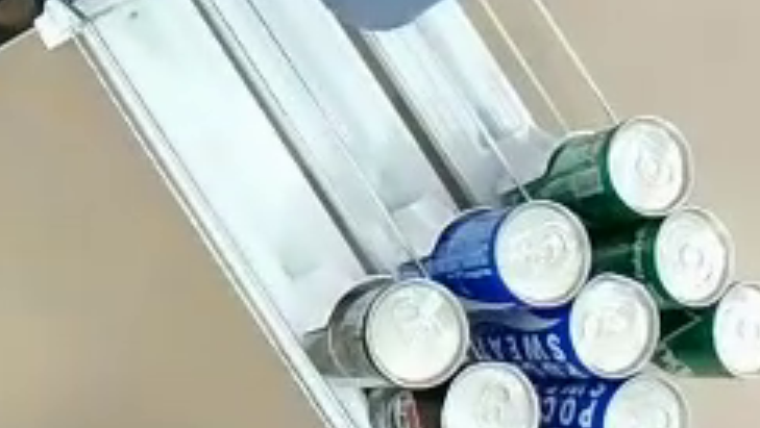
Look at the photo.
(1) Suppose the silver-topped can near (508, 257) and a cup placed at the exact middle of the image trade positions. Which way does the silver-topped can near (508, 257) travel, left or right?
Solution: left
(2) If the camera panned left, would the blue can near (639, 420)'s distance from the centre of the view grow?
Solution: yes
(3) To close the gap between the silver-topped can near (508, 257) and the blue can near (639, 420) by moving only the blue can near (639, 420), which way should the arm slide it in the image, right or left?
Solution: left
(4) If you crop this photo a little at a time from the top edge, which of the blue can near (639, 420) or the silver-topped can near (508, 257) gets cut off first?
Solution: the silver-topped can
